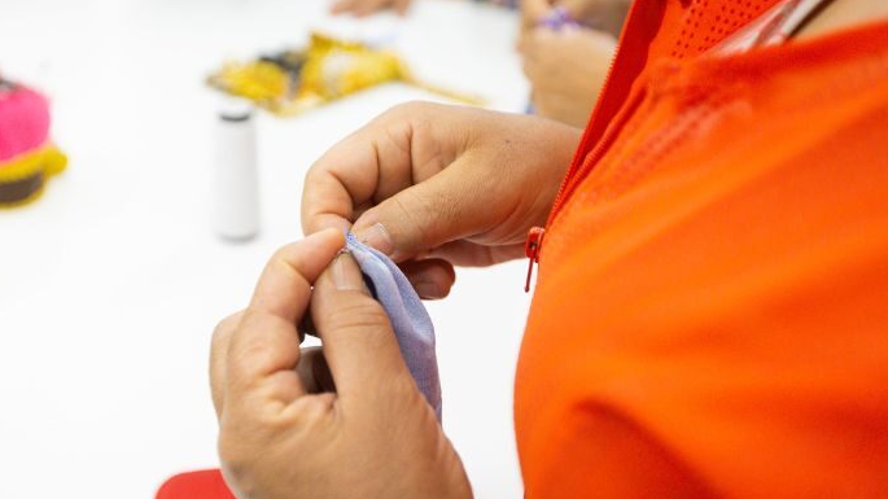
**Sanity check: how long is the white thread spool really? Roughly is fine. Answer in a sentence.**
It comes to about 86 mm.

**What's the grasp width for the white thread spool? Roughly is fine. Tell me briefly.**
27 mm, roughly.

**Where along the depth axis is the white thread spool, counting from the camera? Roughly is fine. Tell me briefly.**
647 mm, roughly.

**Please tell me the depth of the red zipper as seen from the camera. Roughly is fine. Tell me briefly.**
396 mm, roughly.

